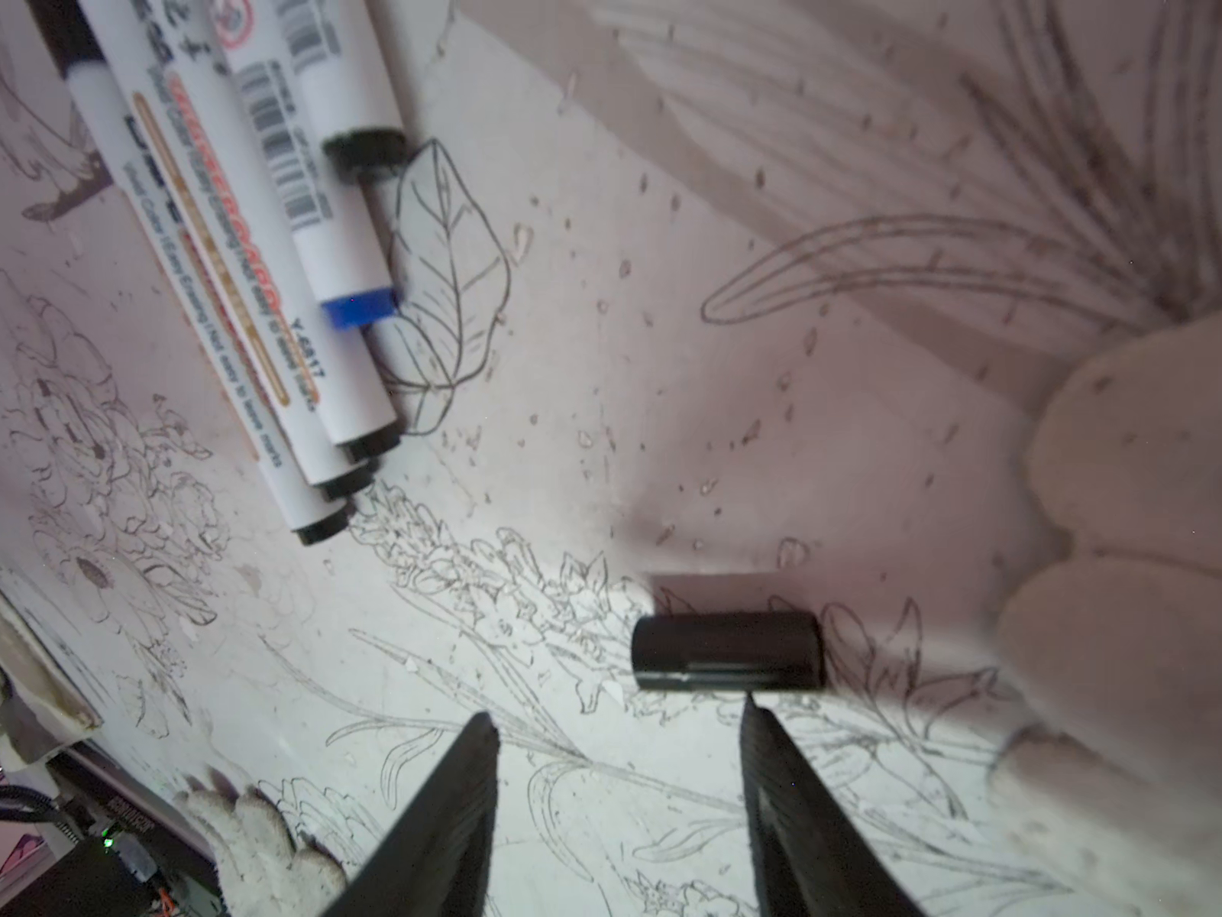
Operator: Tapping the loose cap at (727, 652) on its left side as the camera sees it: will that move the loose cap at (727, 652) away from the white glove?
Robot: no
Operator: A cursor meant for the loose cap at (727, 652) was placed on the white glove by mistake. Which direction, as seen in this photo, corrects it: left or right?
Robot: left
